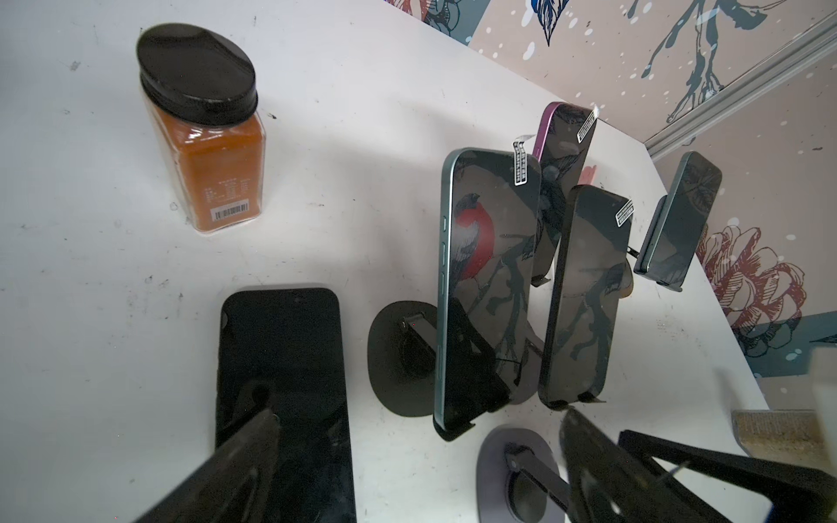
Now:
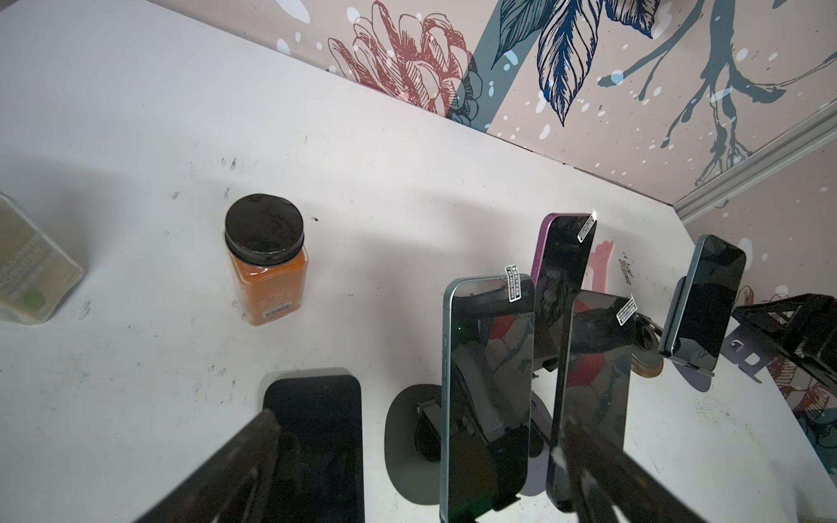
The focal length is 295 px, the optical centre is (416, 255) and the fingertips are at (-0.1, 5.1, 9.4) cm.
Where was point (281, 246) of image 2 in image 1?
[226, 94]
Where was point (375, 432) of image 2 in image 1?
[357, 348]
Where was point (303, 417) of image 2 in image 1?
[272, 333]
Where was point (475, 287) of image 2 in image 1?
[479, 160]
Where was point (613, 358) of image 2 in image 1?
[607, 267]
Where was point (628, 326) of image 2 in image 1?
[625, 229]
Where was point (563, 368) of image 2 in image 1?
[561, 275]
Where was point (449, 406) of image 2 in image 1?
[447, 306]
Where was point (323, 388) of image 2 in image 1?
[294, 302]
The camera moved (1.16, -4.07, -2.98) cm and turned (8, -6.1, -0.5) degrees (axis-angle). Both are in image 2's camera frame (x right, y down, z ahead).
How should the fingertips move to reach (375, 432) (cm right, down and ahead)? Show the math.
Match in image 1: (357, 348)
Lens distortion: small, but non-square pixels can throw off triangulation
Estimated depth: about 23.9 cm
Right of the camera: about -3.3 cm
Down from the camera: about 13.4 cm
Offset = (right, down, depth) - fingertips = (-3.3, 13.4, 23.9) - (-0.1, 5.1, 9.4) = (-3.2, 8.3, 14.5) cm
Would the fingertips close on that exact spot? no
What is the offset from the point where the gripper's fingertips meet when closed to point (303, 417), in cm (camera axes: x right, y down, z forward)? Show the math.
Match in image 1: (272, 333)
Lens distortion: small, but non-square pixels can throw off triangulation
Estimated depth: about 21.8 cm
Right of the camera: about -8.4 cm
Down from the camera: about 11.2 cm
Offset = (right, down, depth) - fingertips = (-8.4, 11.2, 21.8) - (-0.1, 5.1, 9.4) = (-8.3, 6.1, 12.4) cm
Would the fingertips close on that exact spot? no
